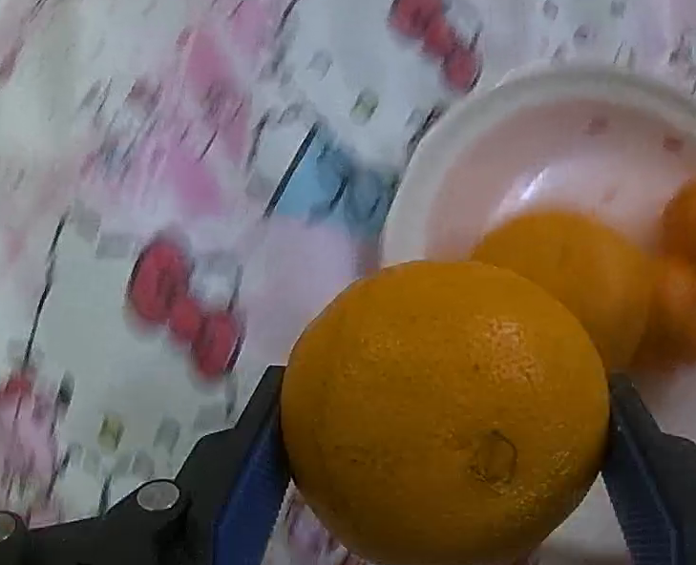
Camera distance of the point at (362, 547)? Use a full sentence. From where the picture was taken, the point at (362, 547) is about 9.6 cm away.
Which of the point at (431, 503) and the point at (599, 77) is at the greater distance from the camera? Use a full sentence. Between the point at (431, 503) and the point at (599, 77), the object deeper in the scene is the point at (599, 77).
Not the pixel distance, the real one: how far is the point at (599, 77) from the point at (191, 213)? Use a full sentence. The real-world distance between the point at (599, 77) and the point at (191, 213) is approximately 17.2 cm.
